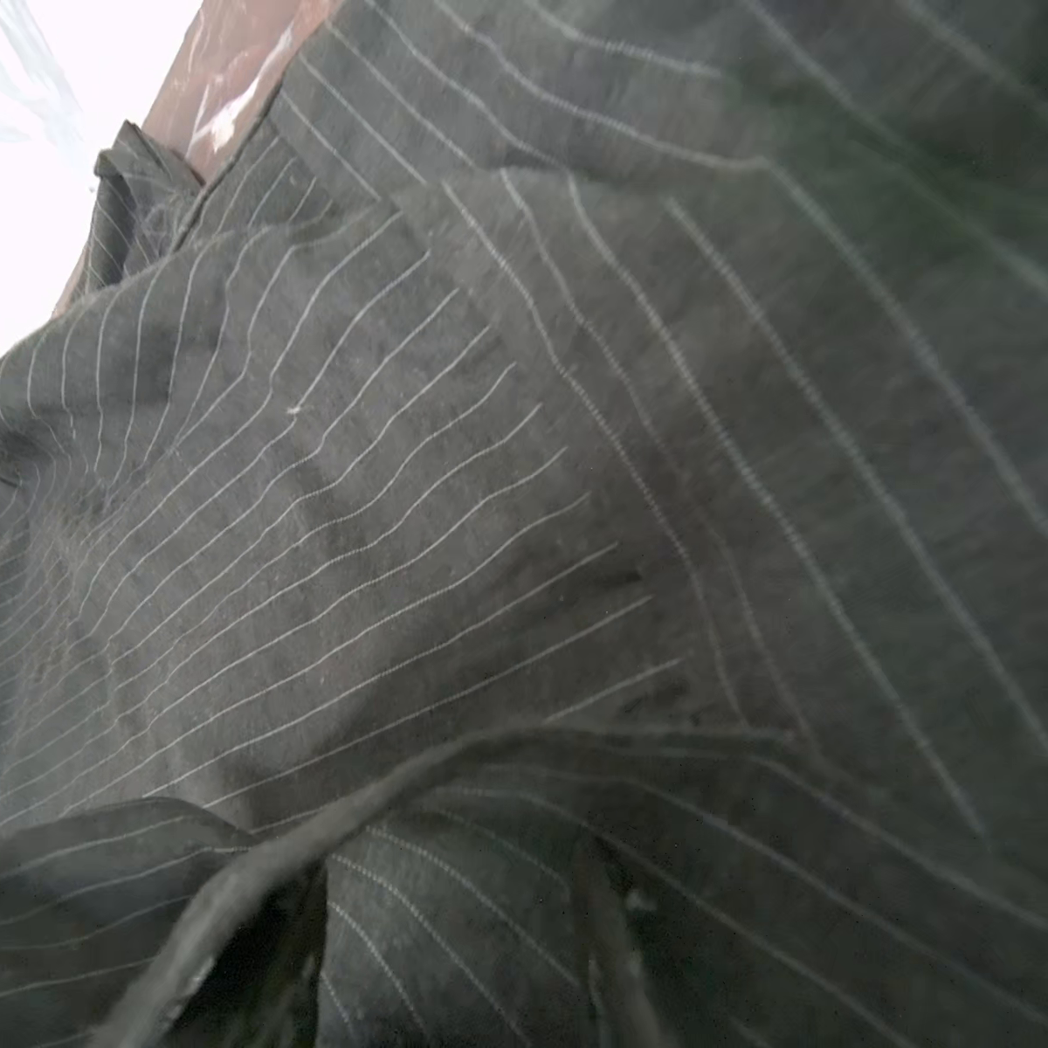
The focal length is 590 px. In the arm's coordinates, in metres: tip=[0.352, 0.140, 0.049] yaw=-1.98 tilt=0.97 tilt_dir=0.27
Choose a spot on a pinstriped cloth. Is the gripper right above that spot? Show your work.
Pinstriped cloth: pixel (698, 368)
Spot straight below the gripper: (537, 828)
Error right in the picture ≈ 0.045 m
Error up in the picture ≈ 0.069 m
Picture right, in the arm's axes = (cos(yaw), sin(yaw)) = (cos(-1.98), sin(-1.98)) = (-0.398, -0.917)
Picture up, in the arm's axes = (-sin(yaw), cos(yaw)) = (0.917, -0.398)
Move = error right × picture right + error up × picture up = 0.045 × (-0.398, -0.917) + 0.069 × (0.917, -0.398) = (0.045, -0.069) m
Goal = tip + move = (0.352, 0.140) + (0.045, -0.069) = (0.397, 0.071) m
Distance to move = √(0.045² + (-0.069)²) = 0.082 m
Lined up (within 0.02 m)? 0.082 ≥ 0.02, so no
